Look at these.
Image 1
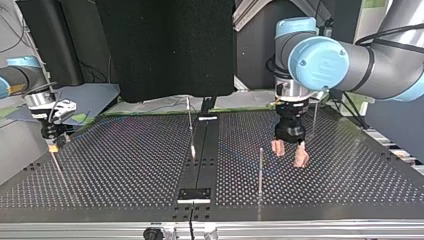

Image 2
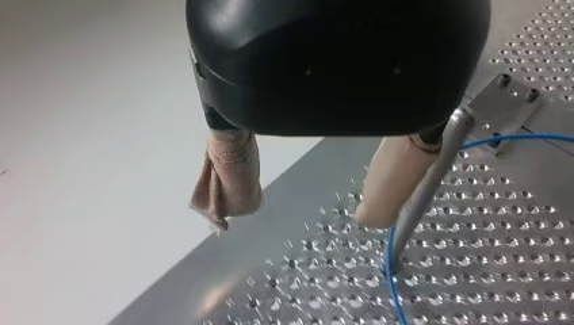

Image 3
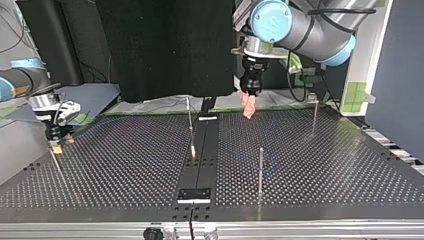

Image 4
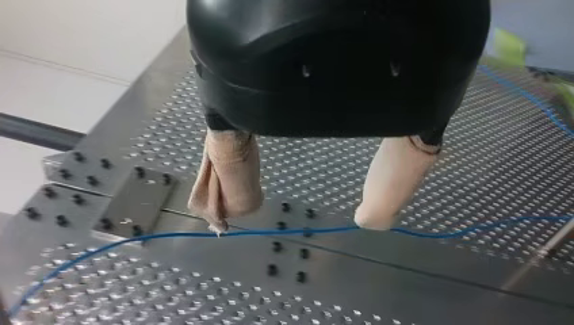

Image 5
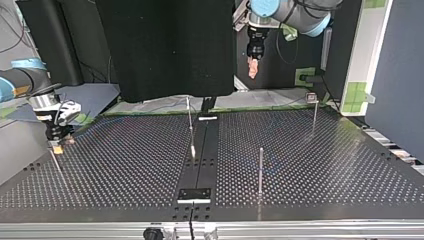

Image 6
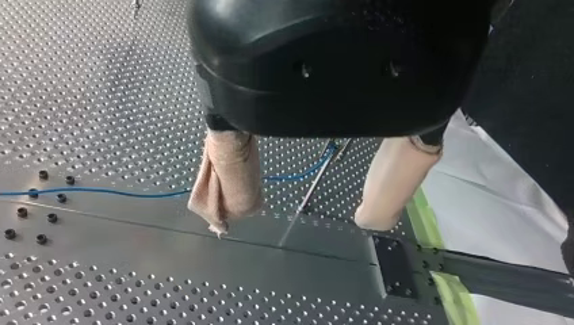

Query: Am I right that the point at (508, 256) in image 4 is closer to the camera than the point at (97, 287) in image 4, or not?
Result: No.
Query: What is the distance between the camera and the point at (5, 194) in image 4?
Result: I'd say 125.2 centimetres.
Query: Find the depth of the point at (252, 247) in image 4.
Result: Somewhere near 43.0 centimetres.
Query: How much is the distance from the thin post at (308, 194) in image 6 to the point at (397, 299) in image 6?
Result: I get 18.6 centimetres.
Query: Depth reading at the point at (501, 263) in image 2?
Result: Maybe 31.1 centimetres.
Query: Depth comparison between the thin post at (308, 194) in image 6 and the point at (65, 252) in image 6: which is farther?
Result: The thin post at (308, 194) in image 6 is the farther one.
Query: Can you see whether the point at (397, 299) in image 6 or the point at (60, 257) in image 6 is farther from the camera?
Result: The point at (397, 299) in image 6 sits farther back.
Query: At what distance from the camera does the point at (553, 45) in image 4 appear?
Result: I'd estimate 104.1 centimetres.
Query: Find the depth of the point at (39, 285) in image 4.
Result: The depth is 35.1 centimetres.
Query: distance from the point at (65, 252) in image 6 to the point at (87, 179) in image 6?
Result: Close to 10.9 centimetres.
